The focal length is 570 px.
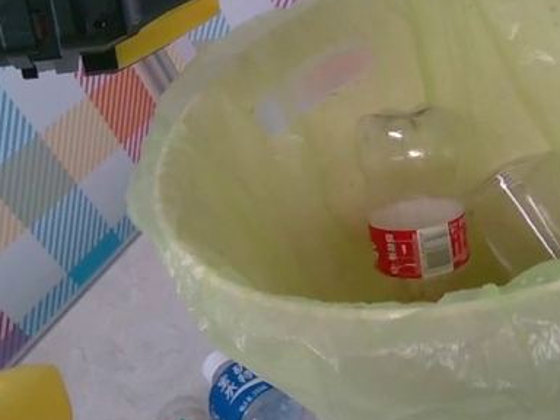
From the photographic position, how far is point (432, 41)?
0.35 meters

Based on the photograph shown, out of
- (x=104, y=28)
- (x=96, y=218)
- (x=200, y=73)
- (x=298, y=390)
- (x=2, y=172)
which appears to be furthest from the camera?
(x=96, y=218)

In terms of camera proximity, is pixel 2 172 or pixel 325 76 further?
pixel 2 172

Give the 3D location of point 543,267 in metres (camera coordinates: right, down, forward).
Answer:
(0.066, 0.015, 0.138)

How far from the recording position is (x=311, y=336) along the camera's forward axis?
0.15 meters

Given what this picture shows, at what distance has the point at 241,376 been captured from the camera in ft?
1.51

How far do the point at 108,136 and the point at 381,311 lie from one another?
2.508 feet

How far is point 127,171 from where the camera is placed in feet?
2.88

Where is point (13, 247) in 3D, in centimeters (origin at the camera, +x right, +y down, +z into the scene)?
(-33.4, 4.6, 76.5)

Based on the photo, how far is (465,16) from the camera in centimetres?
33.4

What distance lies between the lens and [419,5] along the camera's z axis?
336mm

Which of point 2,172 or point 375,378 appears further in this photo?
point 2,172

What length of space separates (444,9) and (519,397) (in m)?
0.27

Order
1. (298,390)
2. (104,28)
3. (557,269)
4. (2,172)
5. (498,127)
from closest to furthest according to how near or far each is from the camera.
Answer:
(557,269), (298,390), (104,28), (498,127), (2,172)

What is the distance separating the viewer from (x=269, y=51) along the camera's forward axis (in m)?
0.32

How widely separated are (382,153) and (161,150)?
0.580ft

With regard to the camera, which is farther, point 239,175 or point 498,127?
point 498,127

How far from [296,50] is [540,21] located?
0.475 ft

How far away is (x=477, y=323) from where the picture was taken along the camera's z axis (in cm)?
12.8

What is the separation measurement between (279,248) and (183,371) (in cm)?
29.4

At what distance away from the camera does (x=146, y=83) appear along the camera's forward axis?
0.88m

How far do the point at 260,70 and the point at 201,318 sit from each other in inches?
7.03

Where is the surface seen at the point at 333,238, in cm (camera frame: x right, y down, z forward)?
(3.6, 1.9, 38.3)
